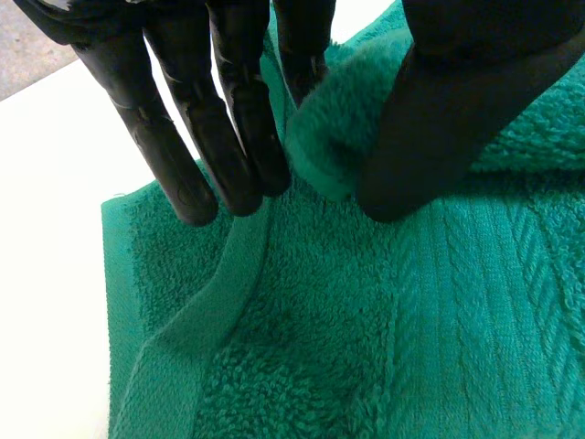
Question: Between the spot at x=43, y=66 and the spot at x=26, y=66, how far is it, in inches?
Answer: ~0.7 in

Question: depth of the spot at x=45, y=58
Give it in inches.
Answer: It's 19.4 in away.

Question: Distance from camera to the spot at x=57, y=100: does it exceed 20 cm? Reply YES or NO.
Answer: YES

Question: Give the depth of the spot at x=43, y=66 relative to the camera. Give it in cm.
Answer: 49.7 cm from the camera.

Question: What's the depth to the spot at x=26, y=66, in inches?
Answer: Roughly 19.1 in from the viewpoint.

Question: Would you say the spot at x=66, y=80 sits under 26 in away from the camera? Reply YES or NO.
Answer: YES

